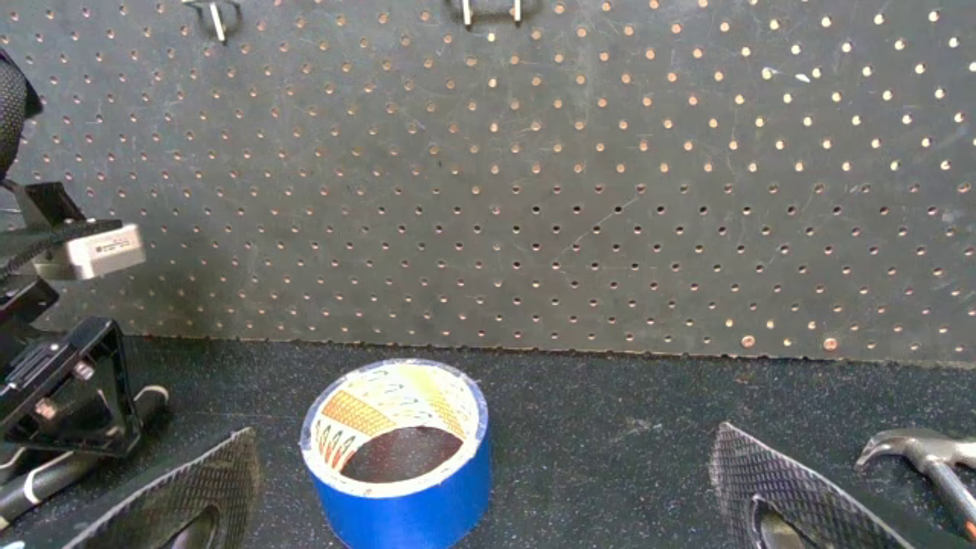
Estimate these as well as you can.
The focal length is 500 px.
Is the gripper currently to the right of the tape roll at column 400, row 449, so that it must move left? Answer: Yes.
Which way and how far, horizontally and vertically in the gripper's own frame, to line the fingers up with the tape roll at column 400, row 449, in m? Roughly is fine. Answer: You'd move 0.05 m to the left and 0.15 m down.
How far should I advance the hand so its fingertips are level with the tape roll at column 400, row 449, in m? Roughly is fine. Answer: Roughly 0.14 m ahead of the tips.
